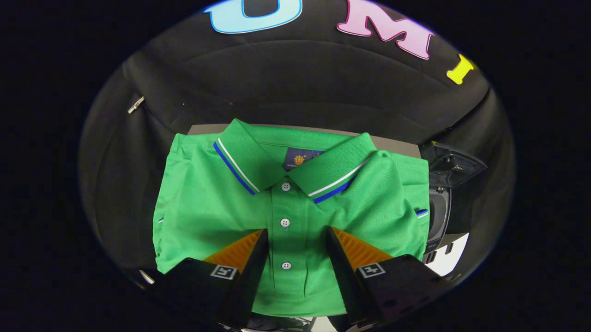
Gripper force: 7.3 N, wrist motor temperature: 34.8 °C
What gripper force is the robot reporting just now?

The reported gripper force is 7.3 N.

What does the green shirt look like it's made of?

It looks like it's made of a soft woven or knitted fabric, possibly cotton.

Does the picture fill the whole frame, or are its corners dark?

The corners are dark, with the view showing inside a rounded, fisheye-like shape.

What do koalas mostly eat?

Koalas mostly eat eucalyptus leaves.

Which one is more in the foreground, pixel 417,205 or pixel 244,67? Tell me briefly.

Pixel 417,205 sits closer.

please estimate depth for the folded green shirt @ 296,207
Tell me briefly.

It's about 14.0 cm away.

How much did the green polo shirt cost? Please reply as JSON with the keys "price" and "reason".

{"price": null, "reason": "The photo doesn't show what the shirt cost, so I can't tell."}

